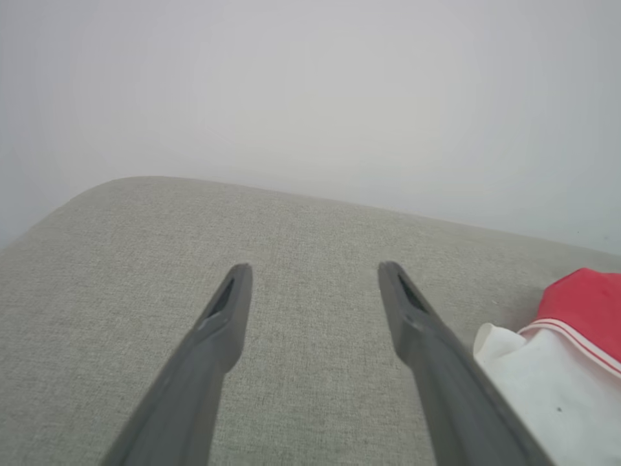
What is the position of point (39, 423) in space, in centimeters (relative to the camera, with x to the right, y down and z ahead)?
(-15.3, 10.8, 17.6)

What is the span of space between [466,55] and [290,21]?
25.7cm

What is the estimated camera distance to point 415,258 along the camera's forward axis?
314 millimetres

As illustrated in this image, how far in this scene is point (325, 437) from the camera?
18.2cm

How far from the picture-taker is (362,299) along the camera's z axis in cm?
26.3

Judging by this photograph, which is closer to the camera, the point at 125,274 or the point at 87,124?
the point at 125,274

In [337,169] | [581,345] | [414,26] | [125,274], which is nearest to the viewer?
[581,345]

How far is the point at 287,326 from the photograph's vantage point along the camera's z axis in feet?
0.78

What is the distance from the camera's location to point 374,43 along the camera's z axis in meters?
0.44

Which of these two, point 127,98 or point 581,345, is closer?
point 581,345

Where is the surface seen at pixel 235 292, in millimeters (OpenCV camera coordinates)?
(-21, 17, 91)

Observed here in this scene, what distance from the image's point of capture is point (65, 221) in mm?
324

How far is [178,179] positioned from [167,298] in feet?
0.69

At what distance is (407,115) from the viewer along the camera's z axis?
494mm

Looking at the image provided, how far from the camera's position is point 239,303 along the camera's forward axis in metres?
0.09

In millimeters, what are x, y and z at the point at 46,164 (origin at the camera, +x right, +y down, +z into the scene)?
(-461, -121, 546)

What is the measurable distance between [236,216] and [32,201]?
1.651 feet

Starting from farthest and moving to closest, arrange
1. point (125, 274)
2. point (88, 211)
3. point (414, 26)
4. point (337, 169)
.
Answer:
point (337, 169) > point (414, 26) > point (88, 211) > point (125, 274)

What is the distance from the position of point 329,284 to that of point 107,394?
17.0 centimetres

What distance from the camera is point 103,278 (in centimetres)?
26.2

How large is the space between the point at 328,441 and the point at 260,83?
0.46 m

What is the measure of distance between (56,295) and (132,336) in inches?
3.23
